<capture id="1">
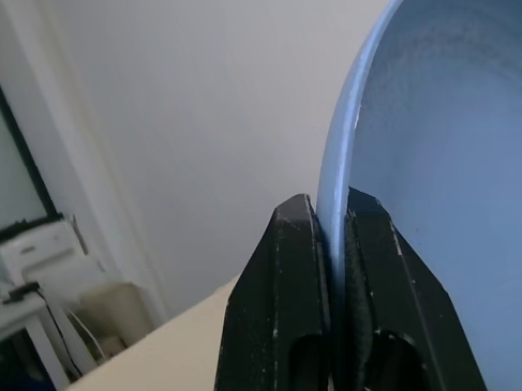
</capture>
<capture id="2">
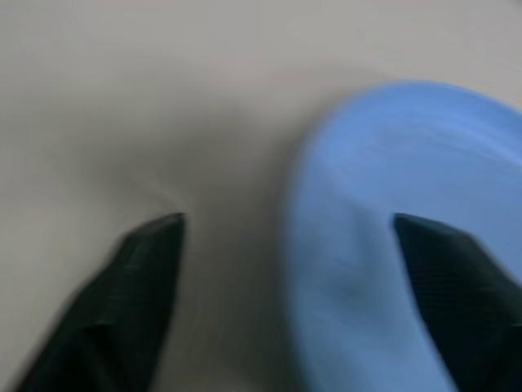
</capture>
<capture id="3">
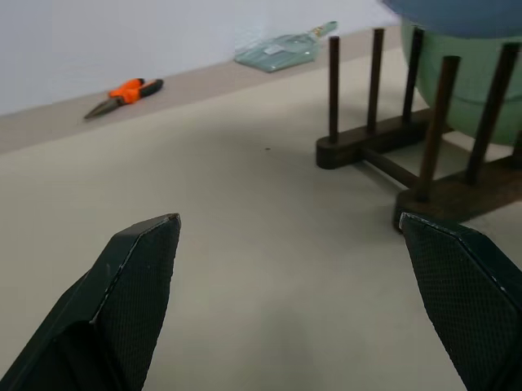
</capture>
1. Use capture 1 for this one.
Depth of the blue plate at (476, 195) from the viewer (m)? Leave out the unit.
0.148
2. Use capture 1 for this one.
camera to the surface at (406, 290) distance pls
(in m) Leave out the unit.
0.063
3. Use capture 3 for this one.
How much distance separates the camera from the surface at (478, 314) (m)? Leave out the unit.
0.067
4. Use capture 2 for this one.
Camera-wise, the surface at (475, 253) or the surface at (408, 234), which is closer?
surface at (475, 253)
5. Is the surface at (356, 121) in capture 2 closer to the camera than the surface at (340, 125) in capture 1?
no
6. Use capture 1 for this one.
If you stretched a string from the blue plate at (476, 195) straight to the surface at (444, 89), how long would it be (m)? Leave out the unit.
0.040
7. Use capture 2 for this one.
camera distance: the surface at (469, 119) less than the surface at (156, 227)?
no
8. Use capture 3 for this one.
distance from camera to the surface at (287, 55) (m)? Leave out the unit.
0.549
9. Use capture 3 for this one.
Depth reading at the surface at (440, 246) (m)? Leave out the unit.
0.081
